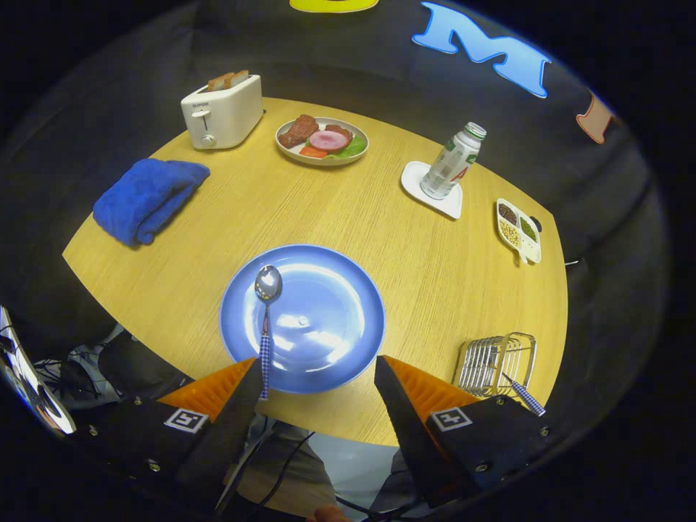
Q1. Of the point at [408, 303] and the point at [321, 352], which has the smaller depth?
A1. point at [321, 352]

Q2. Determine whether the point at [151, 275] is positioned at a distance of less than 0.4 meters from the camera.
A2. yep

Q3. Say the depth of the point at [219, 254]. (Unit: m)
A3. 0.29

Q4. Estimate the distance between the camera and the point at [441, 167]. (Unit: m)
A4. 0.38

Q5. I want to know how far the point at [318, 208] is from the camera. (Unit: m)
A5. 0.36

